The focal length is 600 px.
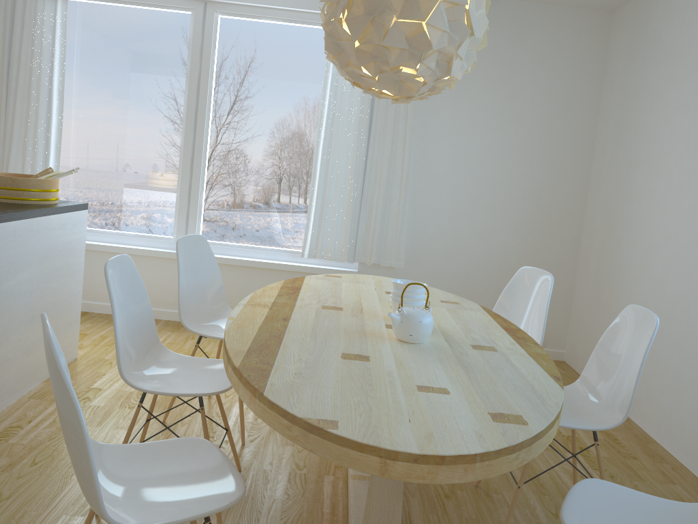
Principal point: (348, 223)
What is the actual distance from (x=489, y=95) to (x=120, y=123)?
2843mm

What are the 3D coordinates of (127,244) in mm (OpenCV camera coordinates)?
(-1732, 162, 4725)

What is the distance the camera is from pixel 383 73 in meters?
2.12

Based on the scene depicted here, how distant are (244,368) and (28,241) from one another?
1821 millimetres

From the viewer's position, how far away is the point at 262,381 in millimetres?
1619

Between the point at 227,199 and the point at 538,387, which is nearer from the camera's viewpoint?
the point at 538,387

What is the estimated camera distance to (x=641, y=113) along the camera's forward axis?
3938mm

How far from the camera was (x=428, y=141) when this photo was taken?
461 cm

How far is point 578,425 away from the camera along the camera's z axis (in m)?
2.23

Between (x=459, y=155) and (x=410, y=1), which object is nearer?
(x=410, y=1)

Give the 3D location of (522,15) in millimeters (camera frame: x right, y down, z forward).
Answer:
(1303, -1565, 4532)

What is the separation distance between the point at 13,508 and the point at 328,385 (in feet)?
4.45

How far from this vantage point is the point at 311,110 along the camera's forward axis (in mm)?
4675

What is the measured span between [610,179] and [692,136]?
38.6 inches

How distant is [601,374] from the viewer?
98.2 inches

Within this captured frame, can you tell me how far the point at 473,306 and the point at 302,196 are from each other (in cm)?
216

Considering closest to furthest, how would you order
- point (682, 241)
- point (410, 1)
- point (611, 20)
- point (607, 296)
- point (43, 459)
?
point (410, 1) < point (43, 459) < point (682, 241) < point (607, 296) < point (611, 20)

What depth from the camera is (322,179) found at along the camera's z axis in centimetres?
455

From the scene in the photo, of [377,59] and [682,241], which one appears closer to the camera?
[377,59]

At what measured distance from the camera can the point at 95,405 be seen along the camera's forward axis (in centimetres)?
304

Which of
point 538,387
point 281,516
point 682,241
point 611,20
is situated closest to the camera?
point 538,387

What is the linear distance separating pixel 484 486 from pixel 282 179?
2.79m

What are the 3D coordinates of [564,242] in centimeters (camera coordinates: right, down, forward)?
(167, 14, 469)
